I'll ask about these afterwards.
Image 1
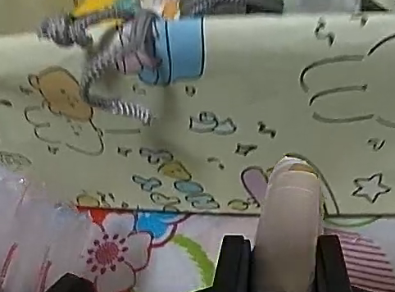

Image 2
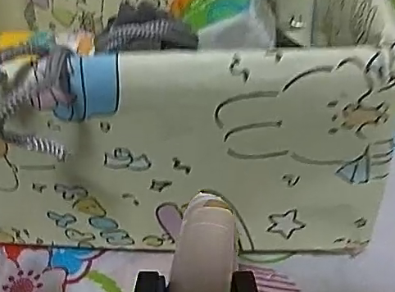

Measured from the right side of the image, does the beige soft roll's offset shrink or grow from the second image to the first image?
shrink
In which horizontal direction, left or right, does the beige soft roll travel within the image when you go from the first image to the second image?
left
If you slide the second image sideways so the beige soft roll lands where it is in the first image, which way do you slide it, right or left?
right
